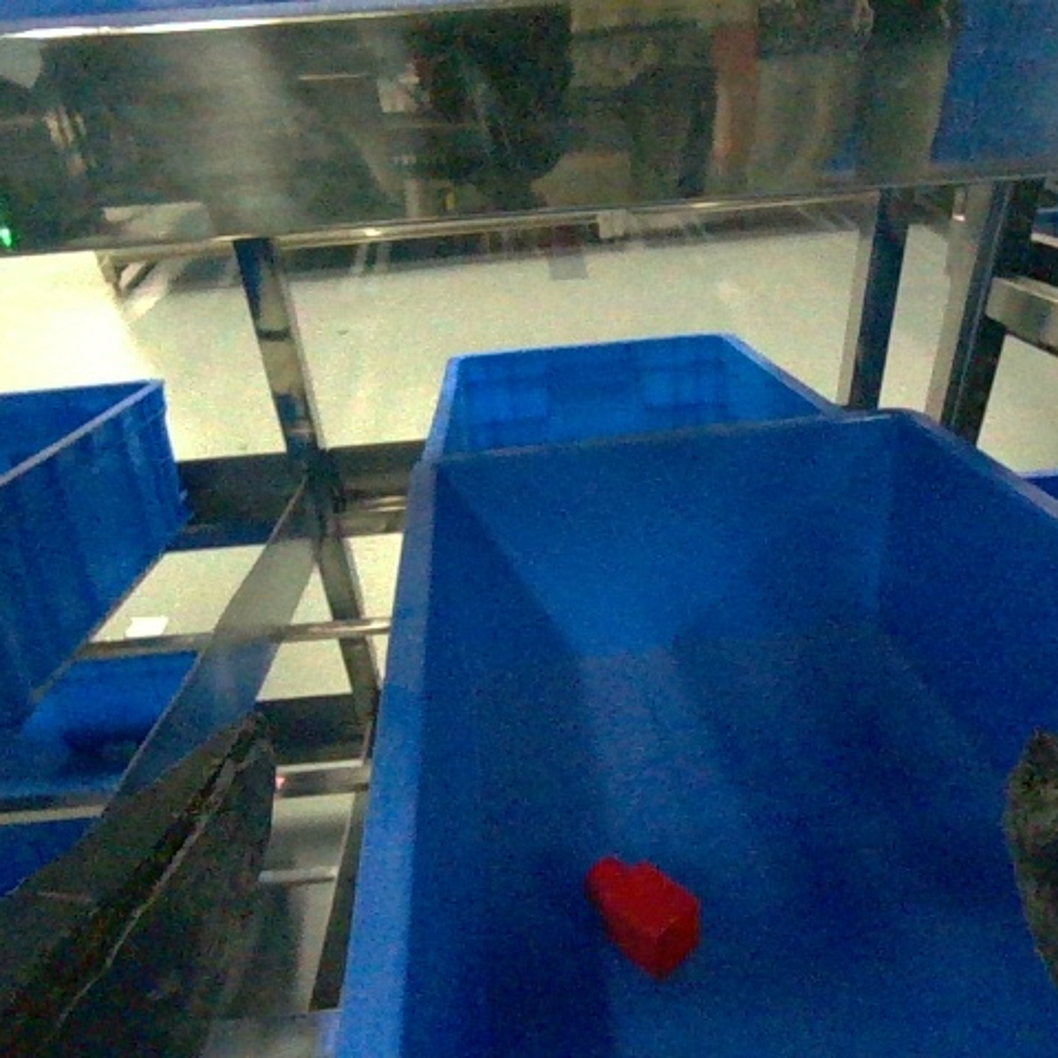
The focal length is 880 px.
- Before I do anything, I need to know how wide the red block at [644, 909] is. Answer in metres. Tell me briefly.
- The red block at [644, 909] is approximately 0.041 metres in width.
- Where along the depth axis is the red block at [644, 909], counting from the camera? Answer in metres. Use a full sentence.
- In this image, the depth of the red block at [644, 909] is roughly 0.415 metres.
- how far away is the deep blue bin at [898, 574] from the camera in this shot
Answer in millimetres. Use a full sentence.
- In camera coordinates, the deep blue bin at [898, 574] has a depth of 634 millimetres.
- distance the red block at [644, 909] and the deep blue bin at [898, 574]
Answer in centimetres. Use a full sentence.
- The vector from the red block at [644, 909] to the deep blue bin at [898, 574] has a length of 33.7 centimetres.
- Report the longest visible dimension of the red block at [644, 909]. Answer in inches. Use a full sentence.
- From one end to the other, the red block at [644, 909] is roughly 2.4 inches.
